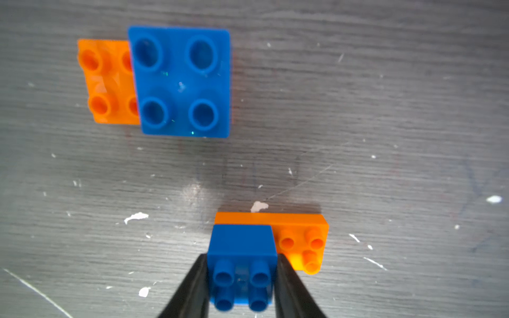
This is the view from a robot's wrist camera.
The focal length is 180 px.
Jaw opening for the free blue brick near [242, 254]?
(A) 3 centimeters (B) 2 centimeters
-> (A) 3 centimeters
How far does the free blue brick near [242, 254] lie from the point of view of this shot?
(A) 8 centimeters (B) 6 centimeters
-> (A) 8 centimeters
What distance is there between the blue square near [179, 57] and the free blue brick near [242, 254]?
(A) 8 centimeters (B) 17 centimeters
-> (A) 8 centimeters
So how far away from us is the blue square near [179, 57] in this picture?
(A) 12 centimeters (B) 6 centimeters
-> (B) 6 centimeters
